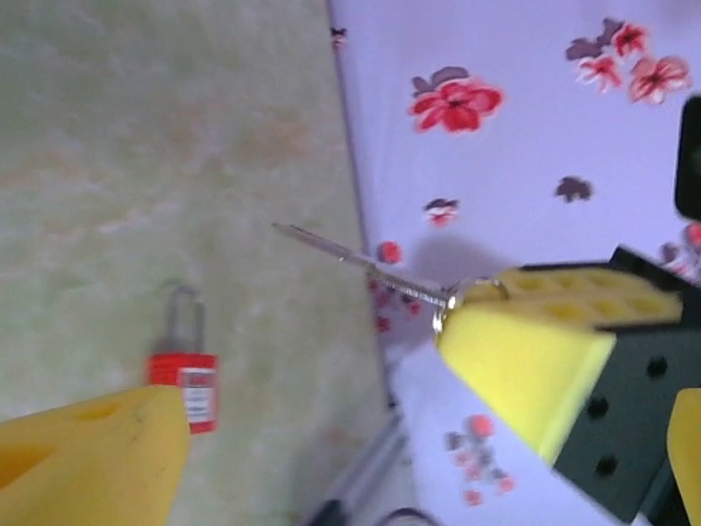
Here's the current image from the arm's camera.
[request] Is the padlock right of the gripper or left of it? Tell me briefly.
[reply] To grasp the padlock, the jaws have to slide left.
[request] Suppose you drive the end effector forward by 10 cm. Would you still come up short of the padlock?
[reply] yes
